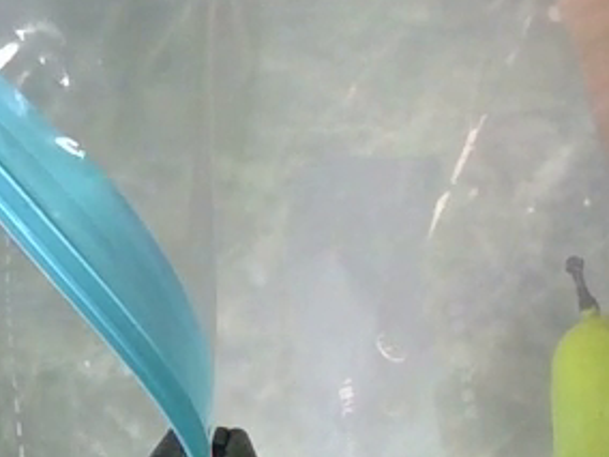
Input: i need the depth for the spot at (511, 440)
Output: 11.7 in
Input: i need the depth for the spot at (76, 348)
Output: 15.3 in
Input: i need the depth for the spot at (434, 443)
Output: 12.2 in
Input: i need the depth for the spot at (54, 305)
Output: 15.6 in
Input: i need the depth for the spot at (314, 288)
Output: 13.3 in
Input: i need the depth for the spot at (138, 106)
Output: 15.1 in
